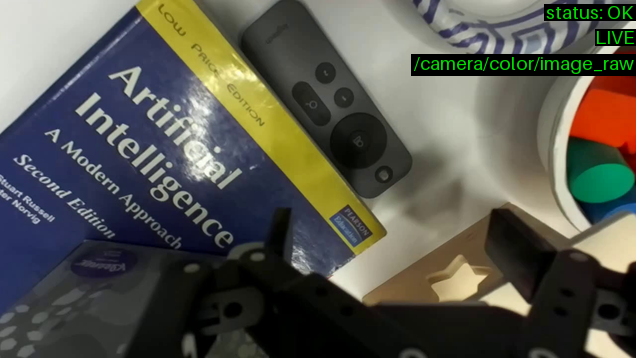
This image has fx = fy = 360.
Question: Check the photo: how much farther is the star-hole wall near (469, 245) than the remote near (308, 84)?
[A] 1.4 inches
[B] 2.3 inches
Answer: [A] 1.4 inches

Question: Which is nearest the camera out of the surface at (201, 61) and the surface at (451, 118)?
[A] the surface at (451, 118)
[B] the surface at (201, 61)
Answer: [B] the surface at (201, 61)

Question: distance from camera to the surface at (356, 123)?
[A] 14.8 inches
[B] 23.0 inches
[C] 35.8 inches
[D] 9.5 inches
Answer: [D] 9.5 inches

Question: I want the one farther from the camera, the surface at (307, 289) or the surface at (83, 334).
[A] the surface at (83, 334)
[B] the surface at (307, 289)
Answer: [A] the surface at (83, 334)

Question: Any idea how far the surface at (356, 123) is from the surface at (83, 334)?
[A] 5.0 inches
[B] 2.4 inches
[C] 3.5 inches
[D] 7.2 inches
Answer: [D] 7.2 inches

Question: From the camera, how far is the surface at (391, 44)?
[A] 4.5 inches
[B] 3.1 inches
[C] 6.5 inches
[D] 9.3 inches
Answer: [D] 9.3 inches

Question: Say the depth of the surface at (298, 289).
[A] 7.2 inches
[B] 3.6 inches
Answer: [B] 3.6 inches

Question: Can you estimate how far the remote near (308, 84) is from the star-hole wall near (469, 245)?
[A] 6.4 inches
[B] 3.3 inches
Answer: [A] 6.4 inches

